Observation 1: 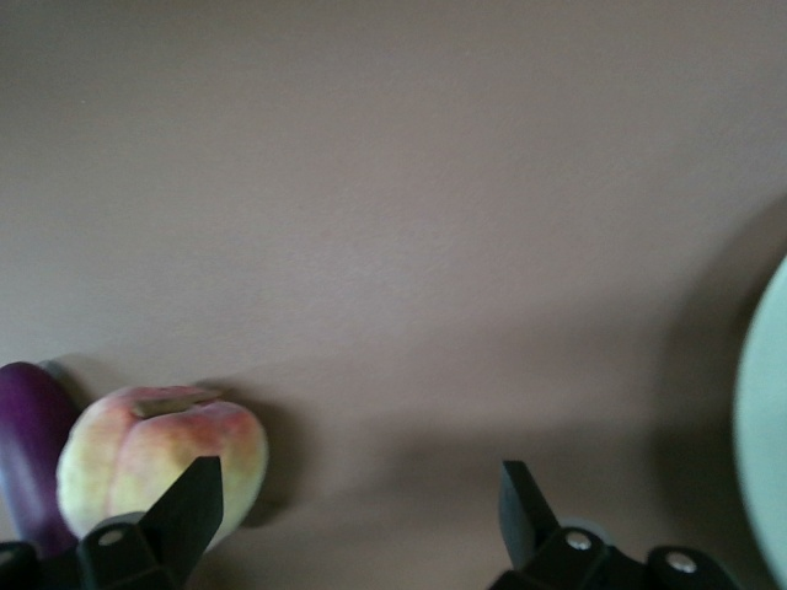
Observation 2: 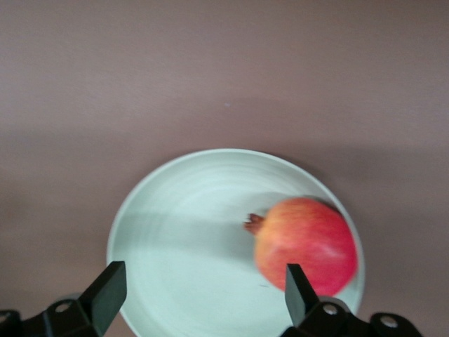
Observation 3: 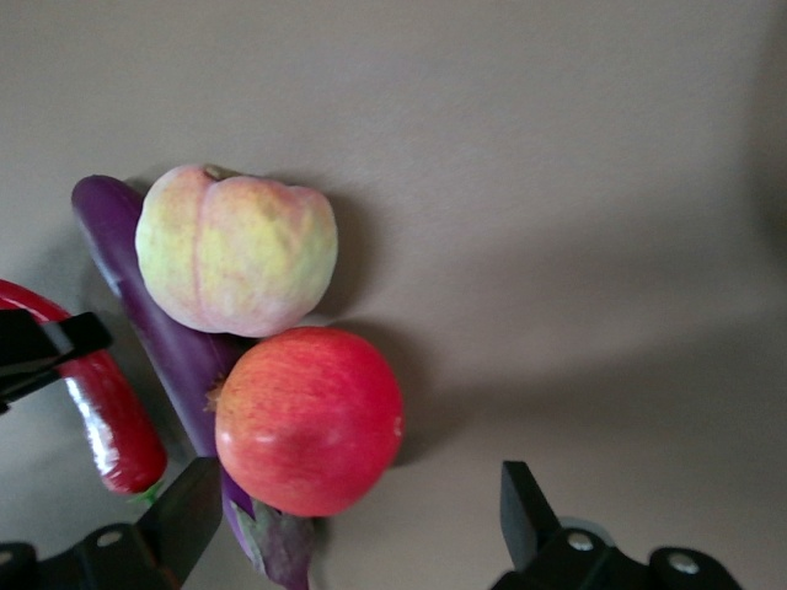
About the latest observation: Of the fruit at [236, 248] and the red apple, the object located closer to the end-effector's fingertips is the red apple.
